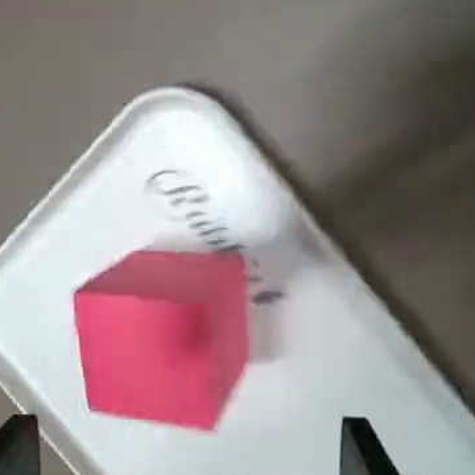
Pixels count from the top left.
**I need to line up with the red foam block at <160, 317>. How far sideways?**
16 millimetres to the left

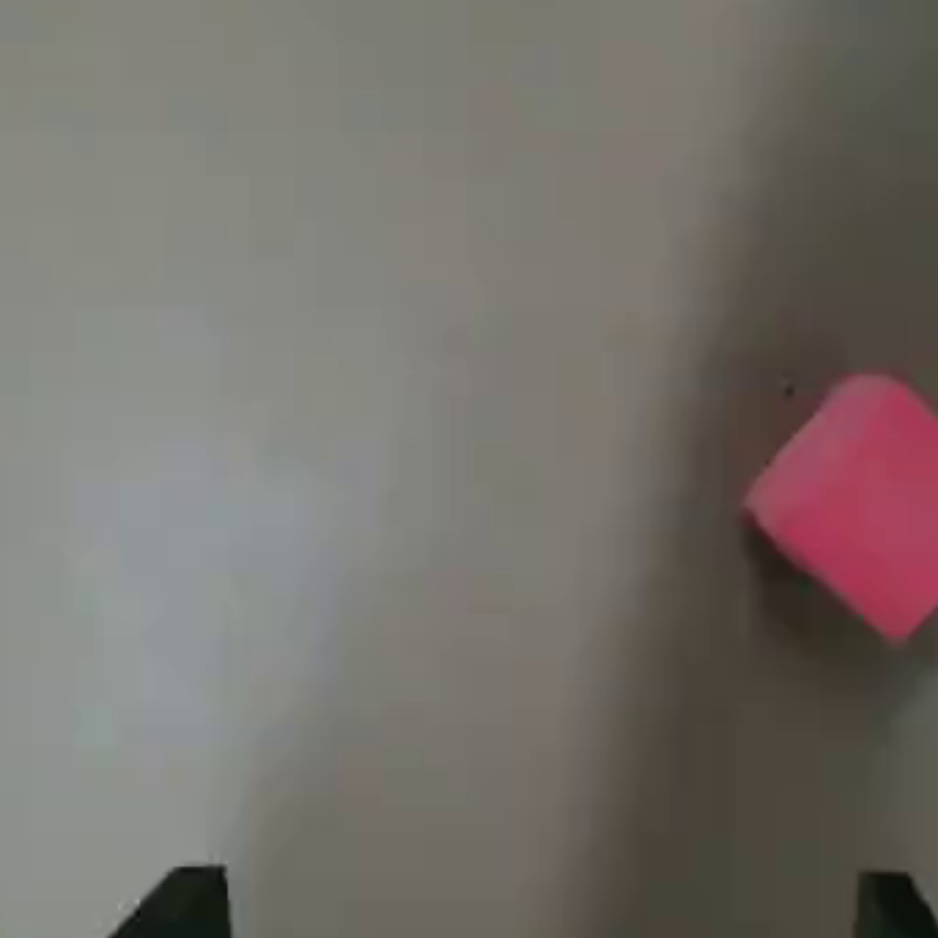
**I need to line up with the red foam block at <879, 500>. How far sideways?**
91 millimetres to the right

